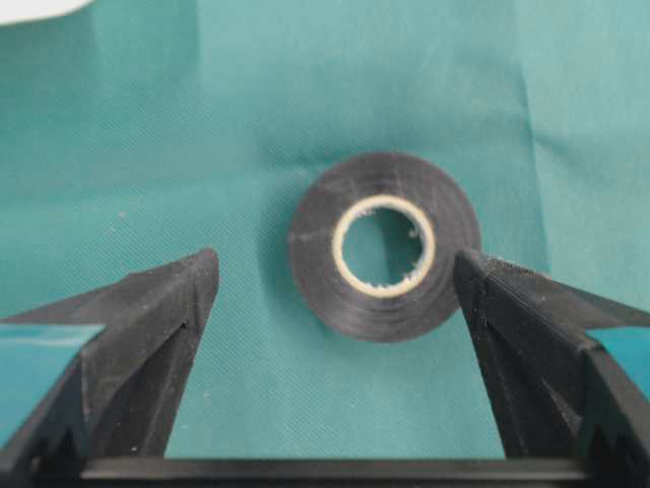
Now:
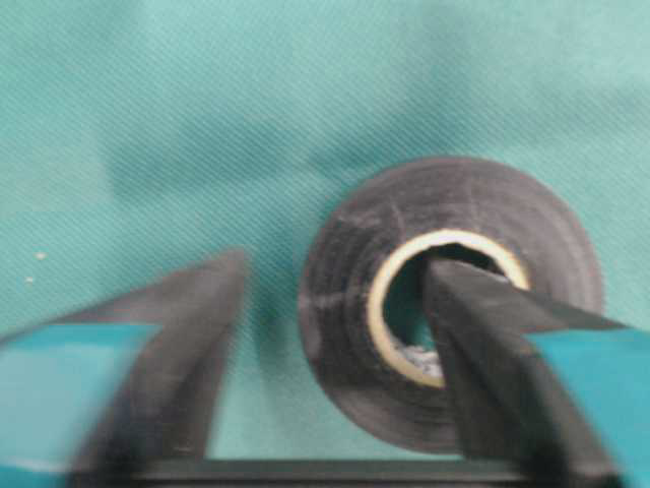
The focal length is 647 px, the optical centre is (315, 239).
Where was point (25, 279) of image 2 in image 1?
[110, 228]
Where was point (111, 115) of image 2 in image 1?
[173, 128]
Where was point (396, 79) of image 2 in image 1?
[351, 109]
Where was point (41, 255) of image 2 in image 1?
[122, 214]
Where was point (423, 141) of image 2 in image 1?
[367, 146]
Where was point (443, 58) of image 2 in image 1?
[379, 96]
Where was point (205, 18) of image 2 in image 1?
[236, 72]
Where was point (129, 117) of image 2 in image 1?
[184, 129]
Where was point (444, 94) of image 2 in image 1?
[380, 117]
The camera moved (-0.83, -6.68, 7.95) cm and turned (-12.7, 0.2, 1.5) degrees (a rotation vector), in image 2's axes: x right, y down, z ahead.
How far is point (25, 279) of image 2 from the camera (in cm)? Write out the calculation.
Same point in image 1: (110, 228)
Lens distortion: small
With the camera's turn undone = (110, 228) rotated by (12.7, -0.2, -1.5) degrees = (100, 87)
Parallax in y = 87 - 279 = -192 px
Pixels from centre = 87 - 239 = -152 px
Depth = (focal length × move down - pixels from centre × move ahead) / parallax = (647 × (-6.68) - (-152) × 7.95) / (-192) = (-4321.96 - (-1208.4)) / (-192) = -3113.56 / (-192) = 16.2 cm
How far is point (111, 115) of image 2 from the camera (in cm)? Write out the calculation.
Same point in image 1: (173, 128)
Lens distortion: small
With the camera's turn undone = (173, 128) rotated by (12.7, -0.2, -1.5) degrees = (156, -24)
Parallax in y = -24 - 115 = -139 px
Pixels from centre = -24 - 239 = -263 px
Depth = (focal length × move down - pixels from centre × move ahead) / parallax = (647 × (-6.68) - (-263) × 7.95) / (-139) = (-4321.96 - (-2090.85)) / (-139) = -2231.11 / (-139) = 16.1 cm
